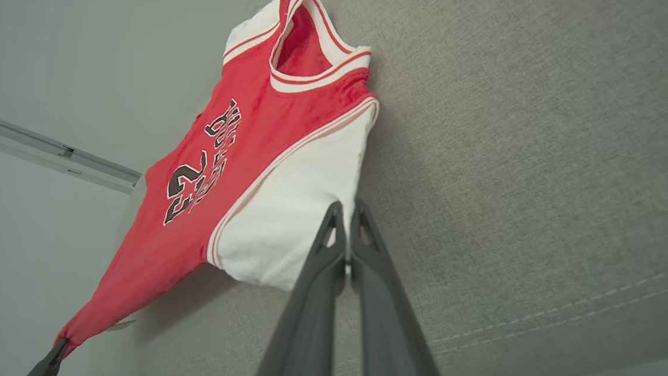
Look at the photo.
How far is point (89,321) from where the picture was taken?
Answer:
Approx. 11.7 inches.
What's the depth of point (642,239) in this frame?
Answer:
Approx. 4.7 inches.
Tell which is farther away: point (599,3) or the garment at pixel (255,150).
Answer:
The garment at pixel (255,150).
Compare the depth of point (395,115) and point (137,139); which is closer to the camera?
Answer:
Point (395,115).
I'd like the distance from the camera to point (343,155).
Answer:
Approx. 6.6 inches.
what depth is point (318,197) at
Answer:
Approx. 6.1 inches.
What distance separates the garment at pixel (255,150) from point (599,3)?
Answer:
Approx. 9.9 inches.
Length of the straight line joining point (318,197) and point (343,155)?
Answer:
Approx. 1.2 inches.
